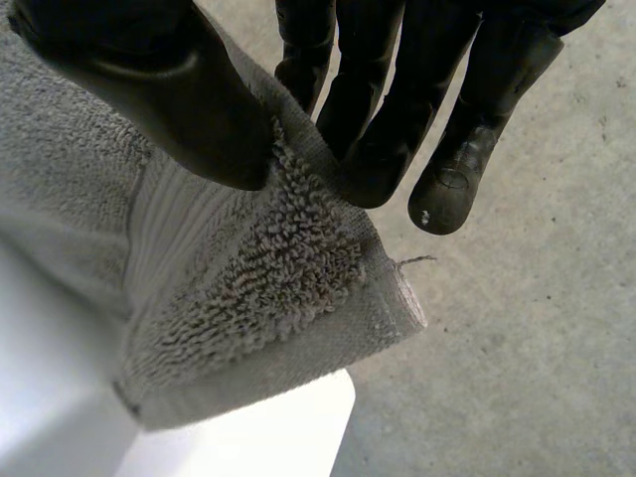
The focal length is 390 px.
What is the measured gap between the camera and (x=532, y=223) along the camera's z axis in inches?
25.47

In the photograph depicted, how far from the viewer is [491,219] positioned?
0.664 metres

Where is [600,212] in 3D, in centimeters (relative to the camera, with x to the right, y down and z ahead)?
(45.5, -3.7, 61.6)

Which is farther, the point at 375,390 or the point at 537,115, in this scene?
the point at 375,390

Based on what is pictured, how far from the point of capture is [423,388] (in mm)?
744

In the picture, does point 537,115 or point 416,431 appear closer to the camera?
point 537,115

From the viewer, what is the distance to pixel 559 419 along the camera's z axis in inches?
26.88

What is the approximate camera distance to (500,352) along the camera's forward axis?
694 mm

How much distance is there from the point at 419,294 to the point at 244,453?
410 millimetres

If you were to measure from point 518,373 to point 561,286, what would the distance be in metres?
0.172

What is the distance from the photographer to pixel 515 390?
2.286ft

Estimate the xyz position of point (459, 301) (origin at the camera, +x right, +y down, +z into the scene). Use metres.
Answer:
(0.260, 0.119, 0.700)

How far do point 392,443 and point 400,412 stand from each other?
0.238ft

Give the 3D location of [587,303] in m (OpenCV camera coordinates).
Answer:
(0.452, 0.113, 0.642)

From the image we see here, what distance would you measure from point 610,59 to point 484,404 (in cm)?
60.7

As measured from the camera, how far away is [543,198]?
637mm

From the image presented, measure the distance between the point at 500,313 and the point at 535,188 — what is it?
22.2 cm

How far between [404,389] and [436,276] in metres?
0.233

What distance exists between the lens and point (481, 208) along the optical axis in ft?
2.184

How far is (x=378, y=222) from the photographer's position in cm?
72.0
